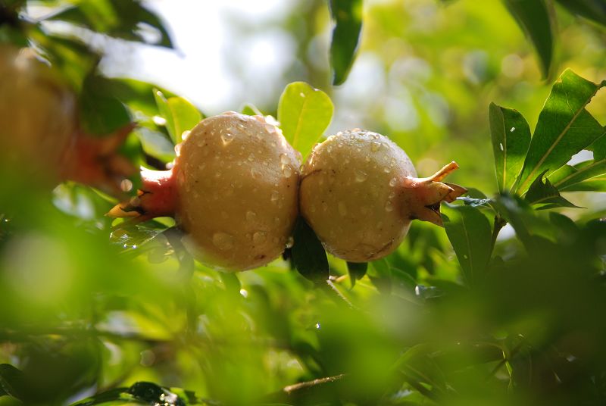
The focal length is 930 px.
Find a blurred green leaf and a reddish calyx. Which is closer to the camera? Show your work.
Blurred green leaf: pixel (508, 144), depth ≈ 36.9 cm
Reddish calyx: pixel (98, 160), depth ≈ 29.3 cm
Depths: 29.3 < 36.9
Closer to the camera: reddish calyx
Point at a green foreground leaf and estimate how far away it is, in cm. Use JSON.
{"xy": [304, 115], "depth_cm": 40.7}
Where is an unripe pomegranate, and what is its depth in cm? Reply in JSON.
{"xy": [227, 191], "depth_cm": 35.2}
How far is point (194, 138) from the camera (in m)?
0.366
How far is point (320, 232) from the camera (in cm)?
36.6
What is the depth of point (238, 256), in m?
0.360
